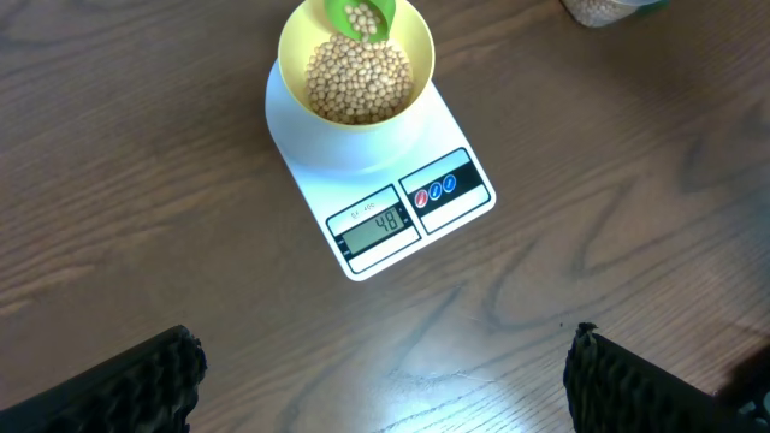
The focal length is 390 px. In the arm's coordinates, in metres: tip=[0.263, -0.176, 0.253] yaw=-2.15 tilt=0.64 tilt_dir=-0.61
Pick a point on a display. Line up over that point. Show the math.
Display: at (367, 233)
Where the gripper would land: (378, 307)
Gap right in the image ≈ -0.010 m
Gap up in the image ≈ 0.063 m
Image right, in the arm's axes = (cos(yaw), sin(yaw)) = (cos(-2.15), sin(-2.15)) = (-0.547, -0.837)
Image up, in the arm's axes = (-sin(yaw), cos(yaw)) = (0.837, -0.547)
Move = gap right * image right + gap up * image up = -0.010 * (-0.547, -0.837) + 0.063 * (0.837, -0.547) = (0.058, -0.026) m
New position = tip + move = (0.263, -0.176) + (0.058, -0.026) = (0.321, -0.202) m
Length of the move = sqrt(0.058^2 + (-0.026)^2) = 0.064 m
Lined up already (within 0.02 m)? 0.064 >= 0.02, so no
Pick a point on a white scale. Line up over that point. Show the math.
White scale: at (386, 208)
Where the gripper would land: (378, 307)
Gap right in the image ≈ 0.006 m
Gap up in the image ≈ 0.085 m
Image right, in the arm's axes = (cos(yaw), sin(yaw)) = (cos(-2.15), sin(-2.15)) = (-0.547, -0.837)
Image up, in the arm's axes = (-sin(yaw), cos(yaw)) = (0.837, -0.547)
Move = gap right * image right + gap up * image up = 0.006 * (-0.547, -0.837) + 0.085 * (0.837, -0.547) = (0.068, -0.052) m
New position = tip + move = (0.263, -0.176) + (0.068, -0.052) = (0.331, -0.228) m
Length of the move = sqrt(0.068^2 + (-0.052)^2) = 0.086 m
Lined up already (within 0.02 m)? 0.086 >= 0.02, so no
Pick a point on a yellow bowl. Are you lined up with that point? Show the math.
Yellow bowl: at (308, 30)
Where the gripper would land: (378, 307)
Gap right in the image ≈ -0.061 m
Gap up in the image ≈ 0.223 m
Image right, in the arm's axes = (cos(yaw), sin(yaw)) = (cos(-2.15), sin(-2.15)) = (-0.547, -0.837)
Image up, in the arm's axes = (-sin(yaw), cos(yaw)) = (0.837, -0.547)
Move = gap right * image right + gap up * image up = -0.061 * (-0.547, -0.837) + 0.223 * (0.837, -0.547) = (0.220, -0.071) m
New position = tip + move = (0.263, -0.176) + (0.220, -0.071) = (0.483, -0.247) m
Length of the move = sqrt(0.220^2 + (-0.071)^2) = 0.231 m
Lined up (within 0.02 m)? 0.231 >= 0.02, so no
